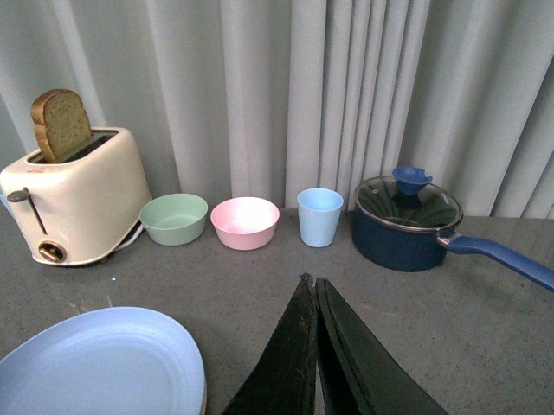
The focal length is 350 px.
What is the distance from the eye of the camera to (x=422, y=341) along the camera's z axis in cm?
42.8

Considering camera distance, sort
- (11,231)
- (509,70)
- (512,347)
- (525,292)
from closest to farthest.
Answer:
(512,347) < (525,292) < (509,70) < (11,231)

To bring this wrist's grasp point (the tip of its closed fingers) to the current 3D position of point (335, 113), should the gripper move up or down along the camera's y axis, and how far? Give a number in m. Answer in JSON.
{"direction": "up", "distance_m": 0.187}

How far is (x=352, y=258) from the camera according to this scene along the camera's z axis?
1.845 feet

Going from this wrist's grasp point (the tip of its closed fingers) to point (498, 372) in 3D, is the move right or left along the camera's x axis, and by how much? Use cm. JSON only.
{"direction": "right", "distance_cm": 24.6}

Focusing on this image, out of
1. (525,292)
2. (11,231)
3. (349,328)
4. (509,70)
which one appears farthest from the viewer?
(11,231)

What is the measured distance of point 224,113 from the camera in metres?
0.620

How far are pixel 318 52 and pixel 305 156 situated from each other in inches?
6.91

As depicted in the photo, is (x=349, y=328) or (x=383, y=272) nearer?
(x=349, y=328)

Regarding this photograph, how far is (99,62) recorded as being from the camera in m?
0.568

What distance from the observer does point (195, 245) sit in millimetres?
587

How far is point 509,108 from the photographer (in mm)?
569

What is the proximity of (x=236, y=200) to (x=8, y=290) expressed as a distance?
1.223 ft

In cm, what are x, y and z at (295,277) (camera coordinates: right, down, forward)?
(2.8, 10.1, 52.3)

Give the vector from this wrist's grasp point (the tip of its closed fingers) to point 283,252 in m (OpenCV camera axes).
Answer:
(0.002, 0.045, 0.475)

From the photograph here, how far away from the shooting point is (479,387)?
37.6 cm

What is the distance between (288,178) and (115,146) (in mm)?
309

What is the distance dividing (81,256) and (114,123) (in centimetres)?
25.5

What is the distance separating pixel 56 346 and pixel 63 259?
16.1 cm

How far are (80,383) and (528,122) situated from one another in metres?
0.762

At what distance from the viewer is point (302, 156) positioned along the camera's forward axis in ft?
2.050

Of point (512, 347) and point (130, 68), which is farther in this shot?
point (130, 68)

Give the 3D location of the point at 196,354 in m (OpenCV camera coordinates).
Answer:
(-0.087, 0.152, 0.366)

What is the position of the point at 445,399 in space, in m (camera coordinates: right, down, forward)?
(0.180, 0.201, 0.365)

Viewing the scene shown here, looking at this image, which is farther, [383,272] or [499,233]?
[499,233]

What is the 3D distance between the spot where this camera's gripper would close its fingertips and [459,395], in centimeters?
37.1

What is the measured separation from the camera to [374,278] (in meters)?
0.524
